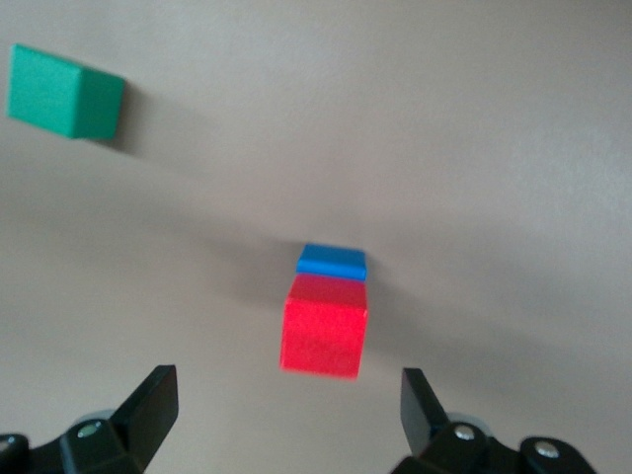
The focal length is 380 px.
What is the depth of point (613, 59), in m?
0.268
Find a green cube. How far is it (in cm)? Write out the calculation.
Position in the image: (65, 94)
Edge pixels: (50, 131), (72, 61)
Apparent span = sqrt((72 - 50)^2 + (131 - 61)^2) = 73 px
Actual span ≈ 4.9 cm
Depth = focal length * actual span / apparent span = 380 * 4.9 / 73 = 25.5 cm
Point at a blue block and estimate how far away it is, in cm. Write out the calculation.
Position in the image: (332, 262)
Edge pixels: (299, 257), (367, 266)
Apparent span = sqrt((367 - 299)^2 + (266 - 257)^2) = 69 px
Actual span ≈ 5.0 cm
Depth = focal length * actual span / apparent span = 380 * 5.0 / 69 = 27.5 cm
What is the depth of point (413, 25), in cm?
27.2
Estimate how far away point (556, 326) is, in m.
0.321
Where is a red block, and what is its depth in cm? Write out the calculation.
Position in the image: (324, 332)
Edge pixels: (318, 373), (331, 278)
Apparent span = sqrt((331 - 318)^2 + (373 - 278)^2) = 96 px
Actual span ≈ 6.2 cm
Depth = focal length * actual span / apparent span = 380 * 6.2 / 96 = 24.5 cm
